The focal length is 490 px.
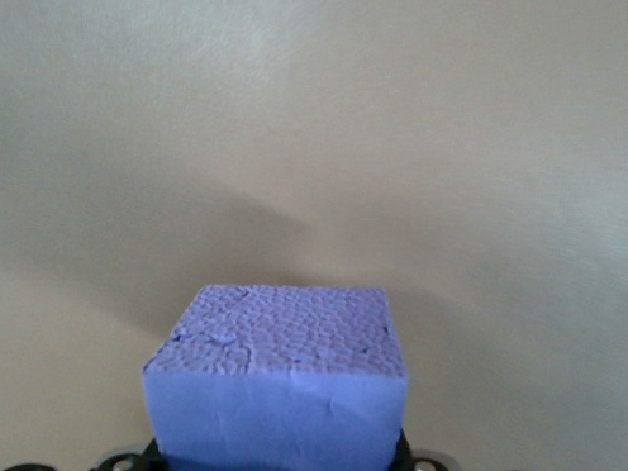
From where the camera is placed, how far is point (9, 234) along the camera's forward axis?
9.27 inches

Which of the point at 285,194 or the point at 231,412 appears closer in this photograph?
the point at 231,412

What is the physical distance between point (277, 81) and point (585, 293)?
166 mm

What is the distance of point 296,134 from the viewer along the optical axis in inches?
8.46

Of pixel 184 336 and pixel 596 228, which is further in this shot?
pixel 596 228

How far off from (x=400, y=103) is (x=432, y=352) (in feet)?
0.379

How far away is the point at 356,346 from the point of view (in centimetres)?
12.1

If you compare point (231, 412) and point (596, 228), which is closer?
point (231, 412)

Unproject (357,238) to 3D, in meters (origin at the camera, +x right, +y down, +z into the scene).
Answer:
(0.020, 0.002, 0.222)

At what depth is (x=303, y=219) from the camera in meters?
0.222

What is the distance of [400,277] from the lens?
8.84 inches

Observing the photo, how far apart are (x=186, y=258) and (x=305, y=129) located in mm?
82

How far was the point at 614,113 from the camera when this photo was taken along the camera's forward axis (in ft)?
0.664

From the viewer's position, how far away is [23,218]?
0.233 metres

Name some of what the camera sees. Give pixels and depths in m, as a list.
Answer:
- purple block [276, 413]: 0.111 m

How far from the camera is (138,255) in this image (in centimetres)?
23.2

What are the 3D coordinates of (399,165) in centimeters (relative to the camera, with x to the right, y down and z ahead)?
(3.7, -3.0, 21.4)

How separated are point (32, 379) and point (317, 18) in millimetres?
225
